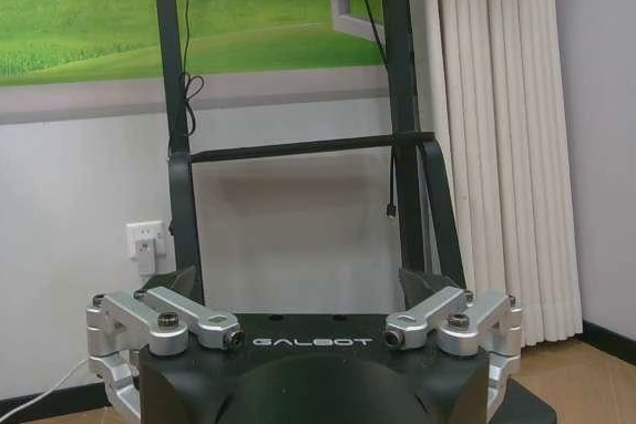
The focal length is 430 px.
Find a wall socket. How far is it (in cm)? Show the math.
Location: (144, 229)
Edges: (127, 242), (164, 238)
Size in the image = √((164 − 127)² + (242 − 238)²) = 37 px
True size ≈ 8.4 cm
Depth = focal length × true size / size in the image = 430 × 8.4 / 37 = 97.6 cm
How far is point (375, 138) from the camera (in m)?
0.815
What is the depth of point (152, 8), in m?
1.007
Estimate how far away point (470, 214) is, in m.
1.030
